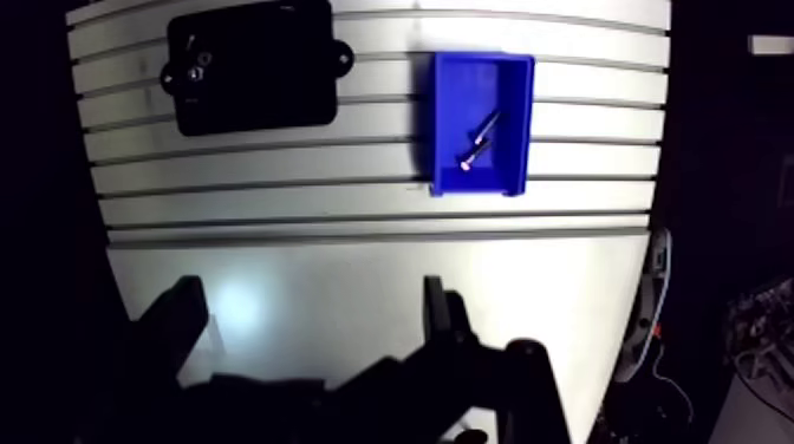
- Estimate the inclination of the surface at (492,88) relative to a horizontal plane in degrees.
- ~2 degrees
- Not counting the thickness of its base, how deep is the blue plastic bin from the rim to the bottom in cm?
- ~7.3 centimetres
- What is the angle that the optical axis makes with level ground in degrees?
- ~68 degrees
